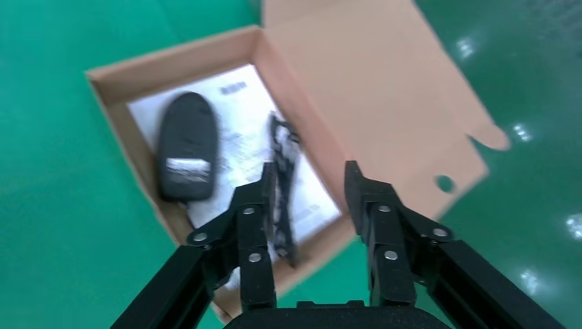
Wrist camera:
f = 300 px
For the mouse, the width is 5.6 centimetres.
The span of the mouse along its longest direction is 11.3 centimetres.
The mouse lies at roughly 28.4 centimetres from the camera.
